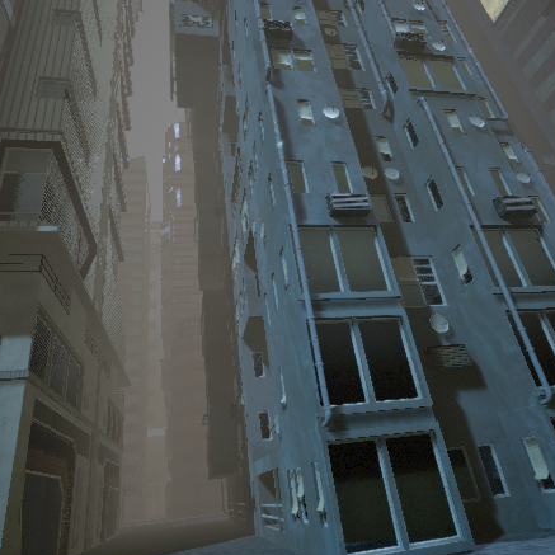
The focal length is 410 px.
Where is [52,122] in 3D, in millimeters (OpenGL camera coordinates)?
(-10806, 7414, -19283)

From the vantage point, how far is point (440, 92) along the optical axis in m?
16.7

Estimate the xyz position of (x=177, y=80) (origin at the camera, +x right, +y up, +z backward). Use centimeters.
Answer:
(-762, 1484, -3074)

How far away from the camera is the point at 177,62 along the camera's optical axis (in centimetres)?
2951

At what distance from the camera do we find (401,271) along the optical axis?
14.1 metres

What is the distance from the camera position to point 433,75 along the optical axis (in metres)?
17.3

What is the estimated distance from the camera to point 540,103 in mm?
35392

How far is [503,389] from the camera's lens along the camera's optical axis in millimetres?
11889

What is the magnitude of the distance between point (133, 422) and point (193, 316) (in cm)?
1940

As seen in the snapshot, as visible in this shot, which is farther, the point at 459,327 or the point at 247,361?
the point at 247,361

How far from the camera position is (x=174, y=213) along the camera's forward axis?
76.9 metres

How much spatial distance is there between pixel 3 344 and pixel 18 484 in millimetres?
4657

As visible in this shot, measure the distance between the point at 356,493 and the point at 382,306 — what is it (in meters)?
4.76

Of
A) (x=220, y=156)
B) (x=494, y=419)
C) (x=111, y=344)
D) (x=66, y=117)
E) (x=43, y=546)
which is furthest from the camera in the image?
(x=220, y=156)

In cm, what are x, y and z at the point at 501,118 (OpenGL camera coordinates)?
(1001, 710, -1873)

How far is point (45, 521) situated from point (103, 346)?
13.5 meters

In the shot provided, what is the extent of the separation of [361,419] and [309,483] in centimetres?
220

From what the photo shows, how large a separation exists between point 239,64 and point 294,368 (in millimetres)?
15659

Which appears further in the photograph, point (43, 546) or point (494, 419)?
point (43, 546)

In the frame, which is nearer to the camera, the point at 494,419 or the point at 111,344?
the point at 494,419

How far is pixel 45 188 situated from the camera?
18304 millimetres

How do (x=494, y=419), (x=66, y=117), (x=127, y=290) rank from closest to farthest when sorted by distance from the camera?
(x=494, y=419)
(x=66, y=117)
(x=127, y=290)

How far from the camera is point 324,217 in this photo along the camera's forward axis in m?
12.5
